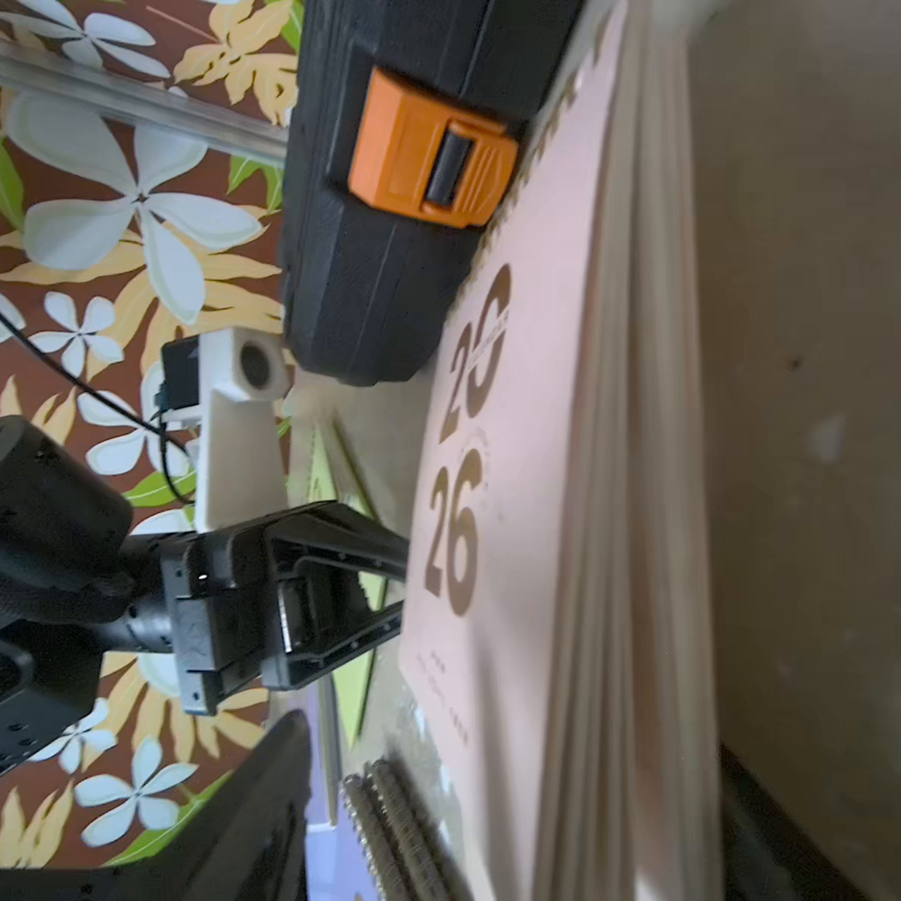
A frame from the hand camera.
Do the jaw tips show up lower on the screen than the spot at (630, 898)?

no

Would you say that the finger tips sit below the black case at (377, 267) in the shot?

yes

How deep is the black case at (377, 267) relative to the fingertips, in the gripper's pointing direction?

approximately 15.0 centimeters

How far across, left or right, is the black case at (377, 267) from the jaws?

left: 4.4 centimeters

